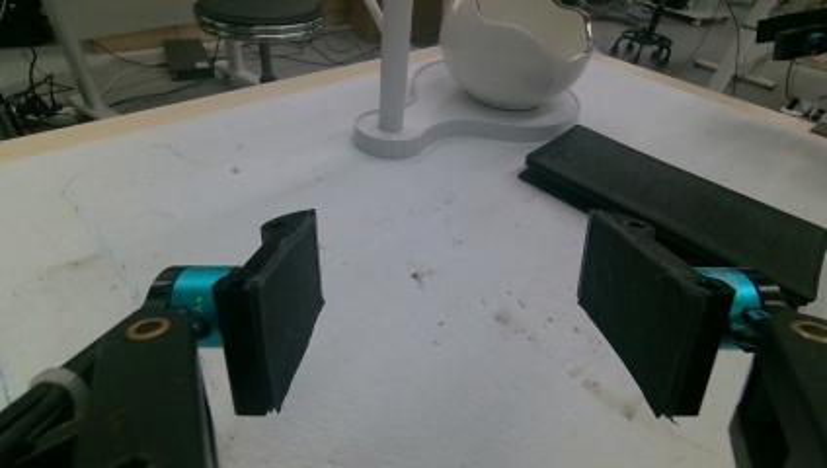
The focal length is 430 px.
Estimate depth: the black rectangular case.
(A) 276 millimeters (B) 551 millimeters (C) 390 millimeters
A
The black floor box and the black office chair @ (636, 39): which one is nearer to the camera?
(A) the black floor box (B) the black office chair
A
